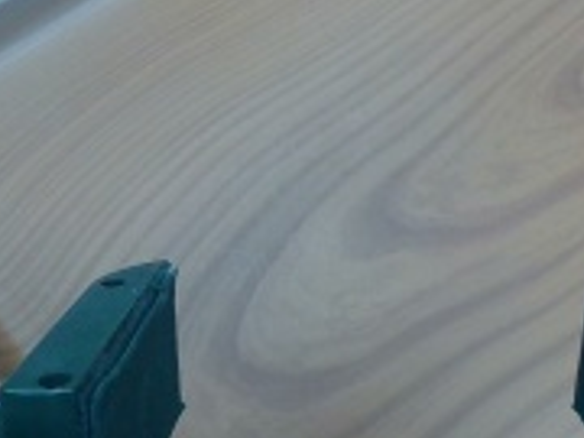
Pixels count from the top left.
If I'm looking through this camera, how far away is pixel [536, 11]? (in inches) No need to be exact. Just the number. 9
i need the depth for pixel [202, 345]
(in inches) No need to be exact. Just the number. 7
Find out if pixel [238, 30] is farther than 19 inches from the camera No
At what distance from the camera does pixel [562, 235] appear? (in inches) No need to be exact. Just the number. 7
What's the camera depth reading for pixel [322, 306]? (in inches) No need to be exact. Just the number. 7
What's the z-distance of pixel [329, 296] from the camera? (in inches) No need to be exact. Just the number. 7
